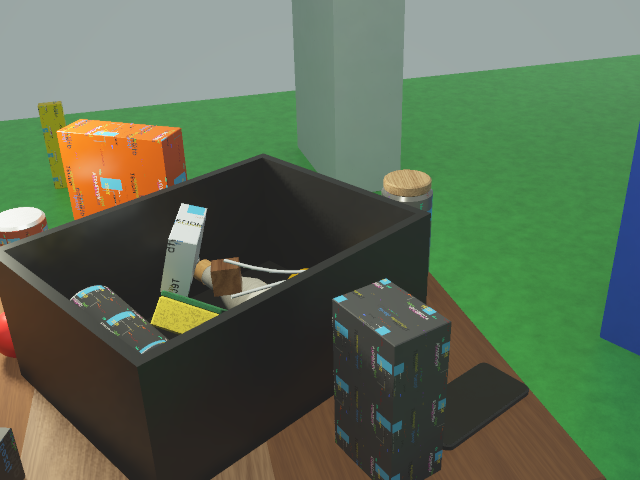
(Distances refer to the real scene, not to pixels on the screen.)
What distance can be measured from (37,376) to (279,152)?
3.431 m

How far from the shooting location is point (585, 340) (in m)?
2.483

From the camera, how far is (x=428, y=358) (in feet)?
2.085

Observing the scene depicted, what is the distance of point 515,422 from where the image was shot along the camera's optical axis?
0.775m

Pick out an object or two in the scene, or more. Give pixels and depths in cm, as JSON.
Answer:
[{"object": "sponge", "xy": [181, 313], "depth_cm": 73.4}]

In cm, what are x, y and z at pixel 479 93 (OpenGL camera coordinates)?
(113.9, 104.6, -514.0)

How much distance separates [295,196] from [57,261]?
0.326 m

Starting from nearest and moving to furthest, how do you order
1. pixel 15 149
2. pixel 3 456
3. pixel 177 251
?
pixel 3 456 → pixel 177 251 → pixel 15 149

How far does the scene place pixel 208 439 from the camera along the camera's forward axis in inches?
27.21

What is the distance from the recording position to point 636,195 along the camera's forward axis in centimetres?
221.9

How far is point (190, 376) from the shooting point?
2.122 ft

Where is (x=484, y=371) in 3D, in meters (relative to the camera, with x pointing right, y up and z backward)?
(0.192, -0.153, -0.840)

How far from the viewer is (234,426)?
28.06 inches

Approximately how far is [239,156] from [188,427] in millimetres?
3555

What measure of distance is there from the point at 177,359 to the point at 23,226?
0.470 m

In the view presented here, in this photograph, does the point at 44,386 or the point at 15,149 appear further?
the point at 15,149

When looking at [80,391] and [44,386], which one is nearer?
[80,391]

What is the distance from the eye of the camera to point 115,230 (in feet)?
2.901
